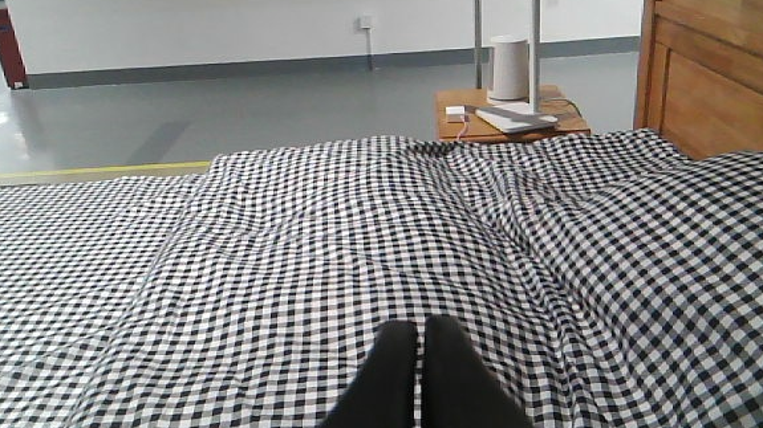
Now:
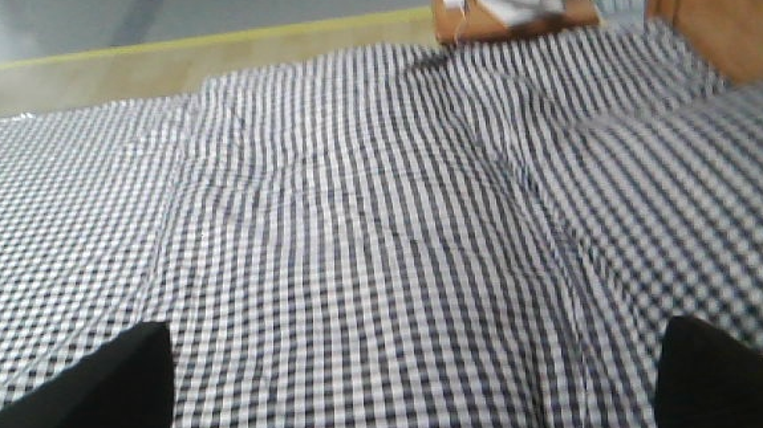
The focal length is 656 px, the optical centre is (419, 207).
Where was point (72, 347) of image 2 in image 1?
[39, 366]
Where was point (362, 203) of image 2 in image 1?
[355, 243]
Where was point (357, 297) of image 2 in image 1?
[341, 314]
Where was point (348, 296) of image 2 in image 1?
[332, 313]
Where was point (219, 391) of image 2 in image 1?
[186, 389]
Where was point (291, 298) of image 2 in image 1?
[274, 315]
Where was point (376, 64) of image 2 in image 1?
[379, 146]
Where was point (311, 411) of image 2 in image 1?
[281, 404]
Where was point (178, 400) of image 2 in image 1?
[141, 394]
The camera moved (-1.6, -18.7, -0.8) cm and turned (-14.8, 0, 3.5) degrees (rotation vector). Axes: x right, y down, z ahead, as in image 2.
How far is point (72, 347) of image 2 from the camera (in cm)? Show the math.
In image 1: (39, 366)
Lens distortion: small
Without the rotation = (39, 366) rotated by (14.8, 0, -3.5) degrees = (56, 216)
Parallax in y = 216 - 347 = -131 px
Pixels from centre = 216 - 207 = 9 px
Depth = (focal length * move down - pixels from centre * move ahead) / parallax = (656 * (-18.7) - 9 * (-0.8)) / (-131) = (-12267.2 - (-7.2)) / (-131) = -12260 / (-131) = 93.6 cm
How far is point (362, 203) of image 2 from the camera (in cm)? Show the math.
In image 1: (355, 243)
Lens distortion: small
Without the rotation = (355, 243) rotated by (14.8, 0, -3.5) degrees = (351, 76)
Parallax in y = 76 - 203 = -127 px
Pixels from centre = 76 - 207 = -131 px
Depth = (focal length * move down - pixels from centre * move ahead) / parallax = (656 * (-18.7) - (-131) * (-0.8)) / (-127) = (-12267.2 - 104.8) / (-127) = -12372 / (-127) = 97.4 cm
